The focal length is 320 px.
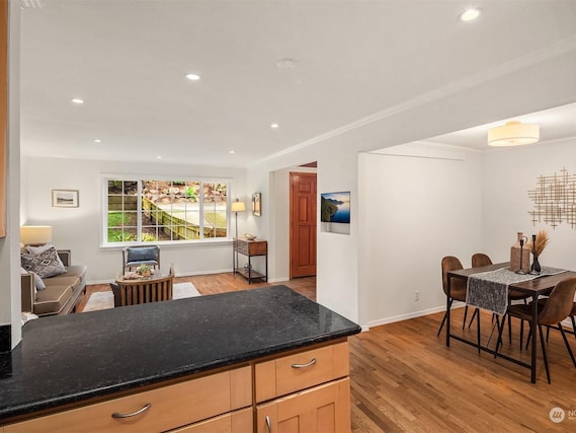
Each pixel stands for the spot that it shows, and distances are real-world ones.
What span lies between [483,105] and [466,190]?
276 cm

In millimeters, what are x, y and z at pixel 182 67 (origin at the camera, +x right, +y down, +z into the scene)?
(-733, -1042, 2259)

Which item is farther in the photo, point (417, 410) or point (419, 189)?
point (419, 189)

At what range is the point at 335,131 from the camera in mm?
4021

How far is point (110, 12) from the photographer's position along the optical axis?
164cm

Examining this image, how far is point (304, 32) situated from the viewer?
1776mm

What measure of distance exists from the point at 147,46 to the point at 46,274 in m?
4.08

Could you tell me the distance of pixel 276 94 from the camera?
2.77m

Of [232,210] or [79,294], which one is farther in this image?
[232,210]

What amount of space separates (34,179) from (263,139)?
451cm

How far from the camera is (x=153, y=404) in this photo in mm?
1105

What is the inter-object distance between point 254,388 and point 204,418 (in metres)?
0.20

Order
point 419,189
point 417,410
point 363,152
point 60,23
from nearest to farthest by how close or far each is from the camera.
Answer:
point 60,23
point 417,410
point 363,152
point 419,189

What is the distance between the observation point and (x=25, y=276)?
3248mm

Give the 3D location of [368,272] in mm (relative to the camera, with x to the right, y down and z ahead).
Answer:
(1027, 702, 3973)

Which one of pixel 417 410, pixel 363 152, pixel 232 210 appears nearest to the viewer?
pixel 417 410

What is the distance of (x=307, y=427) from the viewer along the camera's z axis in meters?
1.36

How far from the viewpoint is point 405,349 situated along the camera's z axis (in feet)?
10.9

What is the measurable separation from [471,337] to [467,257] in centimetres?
153

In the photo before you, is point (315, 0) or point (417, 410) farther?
point (417, 410)

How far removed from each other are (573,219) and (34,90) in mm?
5927

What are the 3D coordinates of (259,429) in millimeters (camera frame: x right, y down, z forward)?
(-110, 840, 1263)

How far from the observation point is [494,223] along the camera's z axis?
4737mm
